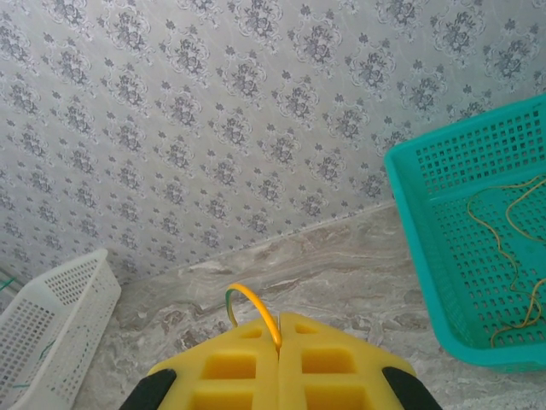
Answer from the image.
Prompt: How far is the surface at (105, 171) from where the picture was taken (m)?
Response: ~0.62 meters

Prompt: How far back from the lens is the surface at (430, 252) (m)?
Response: ~0.40 meters

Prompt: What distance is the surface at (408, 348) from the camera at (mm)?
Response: ~394 millimeters

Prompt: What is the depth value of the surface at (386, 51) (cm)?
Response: ~46 centimeters

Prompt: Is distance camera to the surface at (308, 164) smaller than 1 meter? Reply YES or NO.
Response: YES

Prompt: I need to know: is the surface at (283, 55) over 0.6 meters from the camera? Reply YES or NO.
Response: NO

